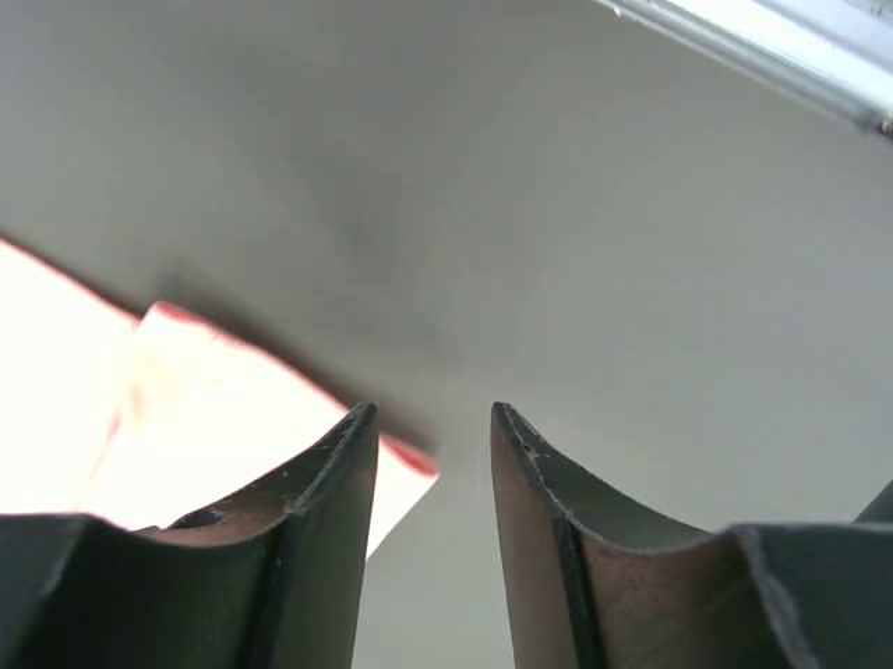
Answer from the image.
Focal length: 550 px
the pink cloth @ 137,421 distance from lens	7.7 inches.
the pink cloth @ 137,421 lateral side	Left.
